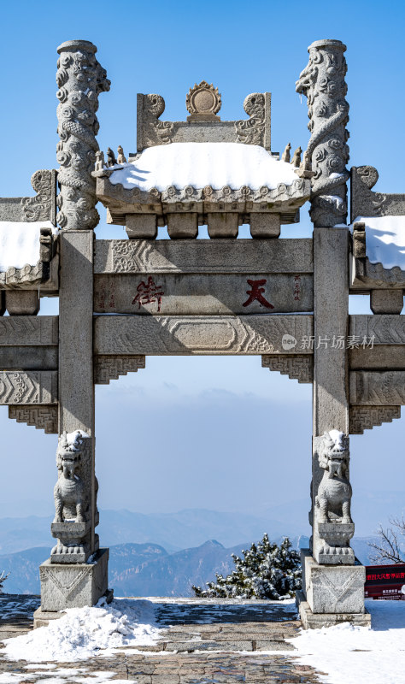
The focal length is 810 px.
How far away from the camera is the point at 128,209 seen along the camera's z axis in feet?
29.0

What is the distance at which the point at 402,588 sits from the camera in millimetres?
10961

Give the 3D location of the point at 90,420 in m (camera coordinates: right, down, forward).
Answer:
(-1.23, 0.86, 8.92)

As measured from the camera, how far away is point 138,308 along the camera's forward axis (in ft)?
29.4

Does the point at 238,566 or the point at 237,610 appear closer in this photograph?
the point at 237,610

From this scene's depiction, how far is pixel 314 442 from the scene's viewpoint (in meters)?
8.89

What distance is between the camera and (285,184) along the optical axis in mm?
8656

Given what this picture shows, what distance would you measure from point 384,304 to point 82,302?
11.0 feet

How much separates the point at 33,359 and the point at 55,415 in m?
0.68

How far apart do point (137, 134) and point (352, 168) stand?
255 cm

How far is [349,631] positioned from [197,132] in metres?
5.83

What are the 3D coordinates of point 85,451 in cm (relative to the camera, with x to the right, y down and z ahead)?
(-128, 120, 881)

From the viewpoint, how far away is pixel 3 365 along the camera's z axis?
355 inches

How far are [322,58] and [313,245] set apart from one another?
216 centimetres

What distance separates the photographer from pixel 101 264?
899 centimetres

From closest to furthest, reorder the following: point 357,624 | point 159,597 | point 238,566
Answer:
point 357,624 → point 159,597 → point 238,566

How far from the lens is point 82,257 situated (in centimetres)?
901

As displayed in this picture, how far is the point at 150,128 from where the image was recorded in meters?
9.58

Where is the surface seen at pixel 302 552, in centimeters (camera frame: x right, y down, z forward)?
(117, 245, 939)

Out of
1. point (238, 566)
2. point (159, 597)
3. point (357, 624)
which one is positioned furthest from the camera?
point (238, 566)

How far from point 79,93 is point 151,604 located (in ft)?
20.0

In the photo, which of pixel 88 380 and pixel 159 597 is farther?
pixel 159 597
